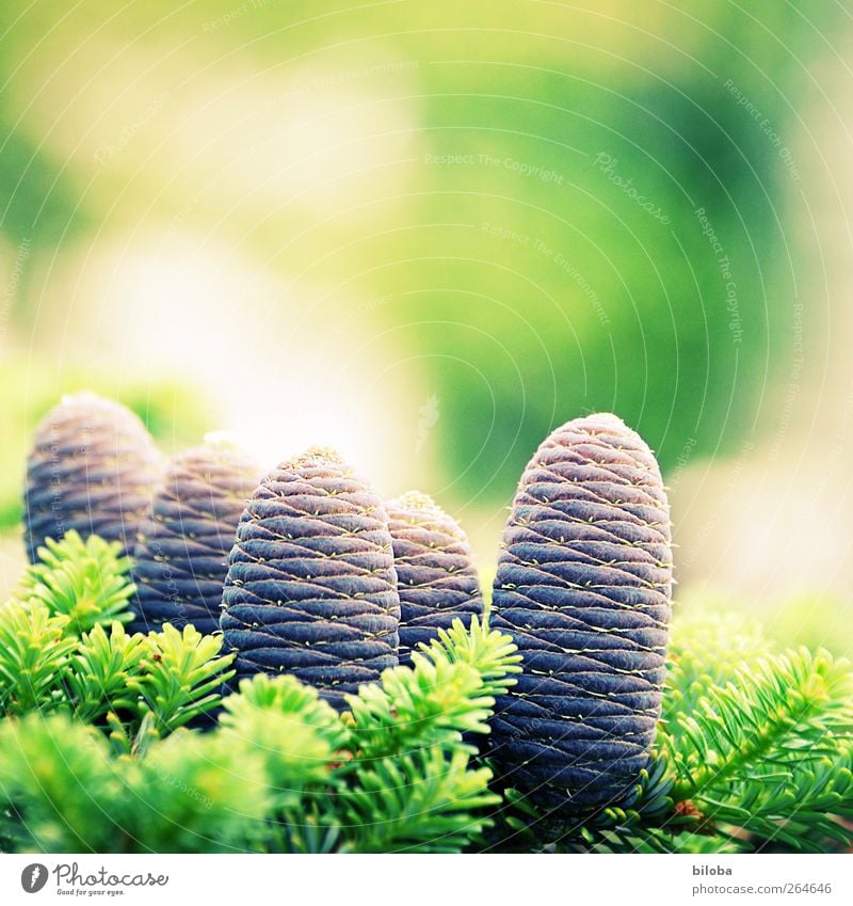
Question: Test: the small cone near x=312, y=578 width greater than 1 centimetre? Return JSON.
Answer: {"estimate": true}

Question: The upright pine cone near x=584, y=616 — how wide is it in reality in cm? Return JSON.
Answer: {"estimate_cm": 2.9}

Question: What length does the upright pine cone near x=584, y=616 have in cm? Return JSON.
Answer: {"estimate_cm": 6.7}

